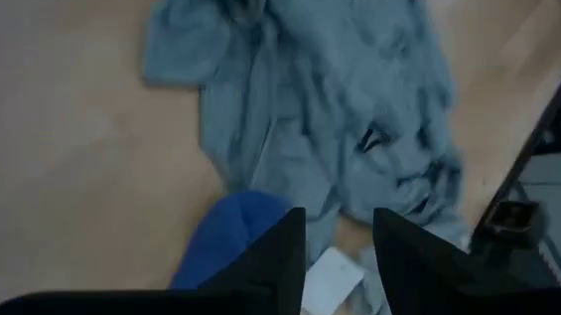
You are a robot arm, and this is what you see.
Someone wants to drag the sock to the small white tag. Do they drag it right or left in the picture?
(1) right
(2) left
(1)
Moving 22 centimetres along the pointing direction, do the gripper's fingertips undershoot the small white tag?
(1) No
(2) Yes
(1)
